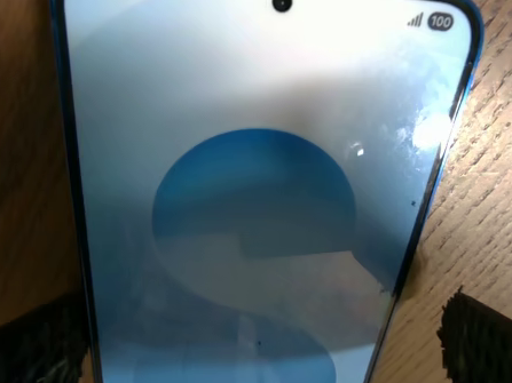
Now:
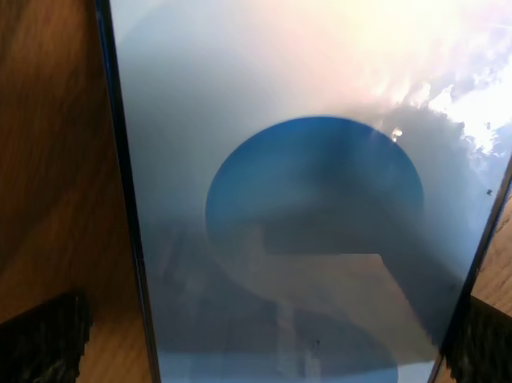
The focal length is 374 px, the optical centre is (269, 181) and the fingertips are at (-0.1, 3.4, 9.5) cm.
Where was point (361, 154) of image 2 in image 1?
[300, 166]
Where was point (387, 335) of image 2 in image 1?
[326, 338]
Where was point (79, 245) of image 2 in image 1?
[24, 247]
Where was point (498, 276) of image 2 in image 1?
[427, 281]
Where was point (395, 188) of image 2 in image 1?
[332, 199]
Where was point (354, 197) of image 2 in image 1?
[294, 205]
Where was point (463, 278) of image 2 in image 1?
[393, 283]
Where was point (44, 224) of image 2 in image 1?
out of view
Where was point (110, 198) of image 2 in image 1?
[58, 200]
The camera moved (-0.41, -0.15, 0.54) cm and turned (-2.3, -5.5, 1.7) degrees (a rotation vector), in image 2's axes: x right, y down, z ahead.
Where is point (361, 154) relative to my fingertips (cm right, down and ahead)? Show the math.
Match in image 1: (300, 166)
Lens distortion: small
With the camera's turn undone = (300, 166) rotated by (2.3, 5.5, -1.7) degrees = (336, 149)
Shift in x = 336 − 361 = -25 px
Pixels from centre = 336 − 269 = 67 px
Depth = (focal length × move right − pixels from centre × move ahead) ÷ shift = (374 × (-0.41) − 67 × 0.54) ÷ (-25) = (-153.34 − 36.18) ÷ (-25) = -189.52 ÷ (-25) = 7.6 cm
Right of the camera = (x − centre x) × depth ÷ focal length = (361 − 269) × 7.6 ÷ 374 = 1.9 cm
Down from the camera = (y − centre y) × depth ÷ focal length = (154 − 181) × 7.6 ÷ 374 = -0.5 cm
From the fingertips = (right, down, depth) − fingertips = (1.9, -0.5, 7.6) − (-0.1, 3.4, 9.5) = (2.0, -3.9, -1.9) cm
Between the fingers? no
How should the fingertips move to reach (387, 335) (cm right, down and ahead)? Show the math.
Match in image 1: (326, 338)
Lens distortion: small
With the camera's turn undone = (326, 338) rotated by (2.3, 5.5, -1.7) degrees = (367, 321)
Shift in x = 367 − 387 = -20 px
Pixels from centre = 367 − 269 = 98 px
Depth = (focal length × move right − pixels from centre × move ahead) ÷ shift = (374 × (-0.41) − 98 × 0.54) ÷ (-20) = (-153.34 − 52.92) ÷ (-20) = -206.26 ÷ (-20) = 10.3 cm
Right of the camera = (x − centre x) × depth ÷ focal length = (387 − 269) × 10.3 ÷ 374 = 3.2 cm
Down from the camera = (y − centre y) × depth ÷ focal length = (335 − 181) × 10.3 ÷ 374 = 4.2 cm
From the fingertips = (right, down, depth) − fingertips = (3.2, 4.2, 10.3) − (-0.1, 3.4, 9.5) = (3.3, 0.8, 0.8) cm
Between the fingers? maybe
